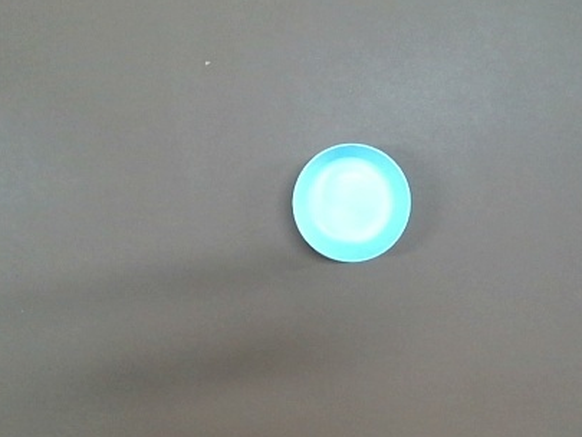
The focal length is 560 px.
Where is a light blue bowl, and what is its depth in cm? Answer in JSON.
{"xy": [352, 196], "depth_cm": 60.1}
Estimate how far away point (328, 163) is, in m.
0.58
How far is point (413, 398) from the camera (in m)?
0.65
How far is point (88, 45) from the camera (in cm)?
57.6
